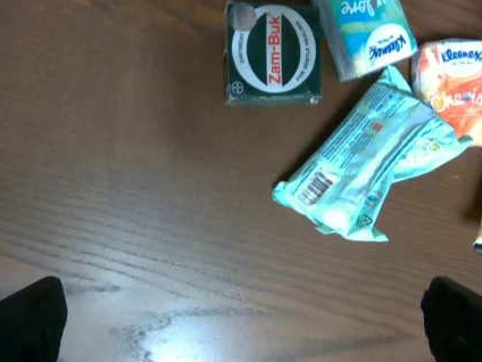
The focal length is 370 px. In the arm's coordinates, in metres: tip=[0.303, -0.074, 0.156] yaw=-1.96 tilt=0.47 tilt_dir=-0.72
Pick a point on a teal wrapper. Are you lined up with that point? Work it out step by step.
Teal wrapper: at (392, 142)
Where the gripper would land: (202, 213)
Gap right in the picture ≈ 0.121 m
Gap up in the picture ≈ 0.048 m
Picture right, in the arm's axes = (cos(yaw), sin(yaw)) = (cos(-1.96), sin(-1.96)) = (-0.379, -0.925)
Picture up, in the arm's axes = (-sin(yaw), cos(yaw)) = (0.925, -0.379)
Move = gap right × picture right + gap up × picture up = 0.121 × (-0.379, -0.925) + 0.048 × (0.925, -0.379) = (-0.001, -0.130) m
Target = tip + move = (0.303, -0.074) + (-0.001, -0.130) = (0.302, -0.204) m
Length of the move = √((-0.001)² + (-0.130)²) = 0.130 m
Lined up (within 0.02 m)? 0.130 ≥ 0.02, so no
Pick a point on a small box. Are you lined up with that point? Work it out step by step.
Small box: at (274, 30)
Where the gripper would land: (202, 213)
Gap right in the picture ≈ 0.044 m
Gap up in the picture ≈ 0.121 m
Picture right, in the arm's axes = (cos(yaw), sin(yaw)) = (cos(-1.96), sin(-1.96)) = (-0.379, -0.925)
Picture up, in the arm's axes = (-sin(yaw), cos(yaw)) = (0.925, -0.379)
Move = gap right × picture right + gap up × picture up = 0.044 × (-0.379, -0.925) + 0.121 × (0.925, -0.379) = (0.095, -0.087) m
Target = tip + move = (0.303, -0.074) + (0.095, -0.087) = (0.398, -0.161) m
Length of the move = √(0.095² + (-0.087)²) = 0.129 m
Lined up (within 0.02 m)? 0.129 ≥ 0.02, so no
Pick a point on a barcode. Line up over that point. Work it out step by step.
Barcode: at (322, 183)
Where the gripper would land: (202, 213)
Gap right in the picture ≈ 0.077 m
Gap up in the picture ≈ 0.022 m
Picture right, in the arm's axes = (cos(yaw), sin(yaw)) = (cos(-1.96), sin(-1.96)) = (-0.379, -0.925)
Picture up, in the arm's axes = (-sin(yaw), cos(yaw)) = (0.925, -0.379)
Move = gap right × picture right + gap up × picture up = 0.077 × (-0.379, -0.925) + 0.022 × (0.925, -0.379) = (-0.009, -0.080) m
Target = tip + move = (0.303, -0.074) + (-0.009, -0.080) = (0.294, -0.154) m
Length of the move = √((-0.009)² + (-0.080)²) = 0.081 m
Lined up before the move (within 0.02 m)? 0.081 ≥ 0.02, so no
